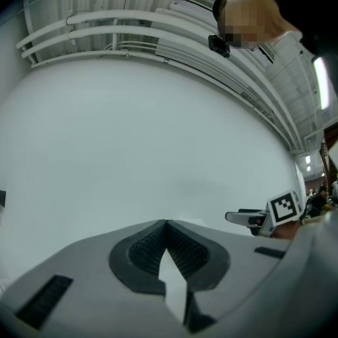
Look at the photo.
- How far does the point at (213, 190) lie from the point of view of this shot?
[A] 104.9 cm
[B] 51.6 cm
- [B] 51.6 cm
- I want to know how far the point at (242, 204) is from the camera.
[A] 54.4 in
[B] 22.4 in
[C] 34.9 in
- [B] 22.4 in
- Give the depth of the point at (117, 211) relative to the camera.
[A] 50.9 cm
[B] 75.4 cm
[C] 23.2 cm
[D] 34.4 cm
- [D] 34.4 cm
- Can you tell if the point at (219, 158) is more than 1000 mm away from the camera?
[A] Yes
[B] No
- [B] No
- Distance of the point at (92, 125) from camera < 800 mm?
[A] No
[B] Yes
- [B] Yes
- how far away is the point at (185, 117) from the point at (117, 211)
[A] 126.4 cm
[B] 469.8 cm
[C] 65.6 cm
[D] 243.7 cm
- [C] 65.6 cm
